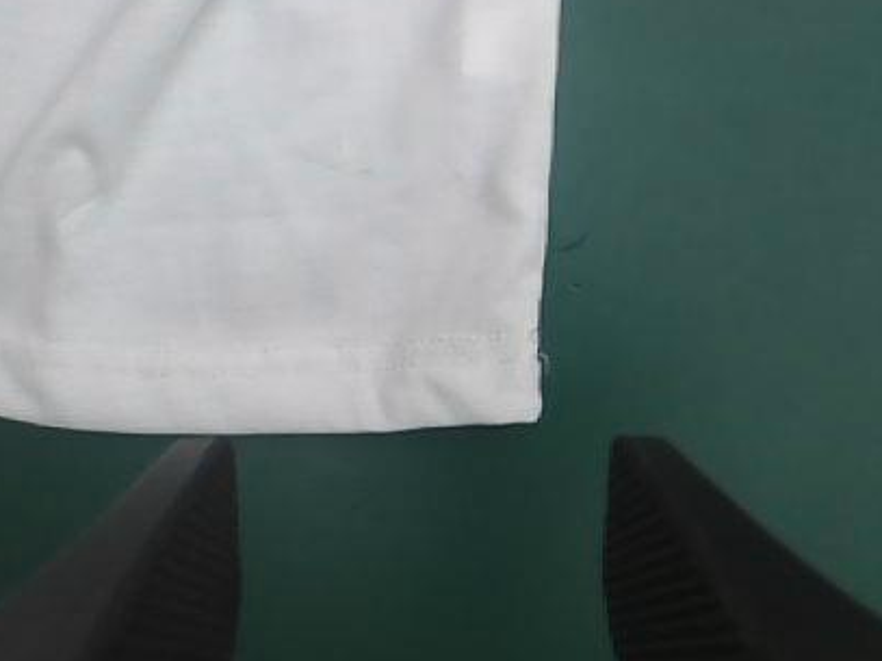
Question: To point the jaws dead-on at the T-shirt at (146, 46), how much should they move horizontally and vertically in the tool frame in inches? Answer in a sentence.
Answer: The sideways and vertical offset from the gripper's axis to the T-shirt at (146, 46) is 2.6 inches to the left and 0.9 inches up.

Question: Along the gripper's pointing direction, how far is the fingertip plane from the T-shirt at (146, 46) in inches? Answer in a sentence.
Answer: The along-axis distance from the fingertips to the T-shirt at (146, 46) works out to 6.4 inches.

